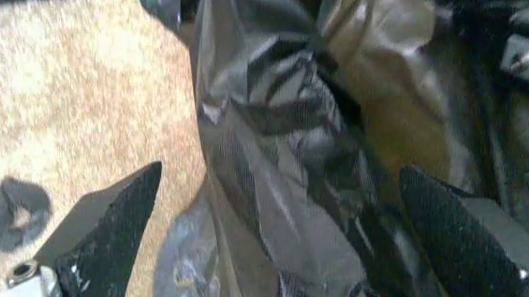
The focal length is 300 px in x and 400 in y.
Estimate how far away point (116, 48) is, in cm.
40.4
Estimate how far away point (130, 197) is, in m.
0.103
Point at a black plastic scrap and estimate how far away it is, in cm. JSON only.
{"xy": [91, 250], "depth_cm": 8.1}
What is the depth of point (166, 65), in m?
0.415
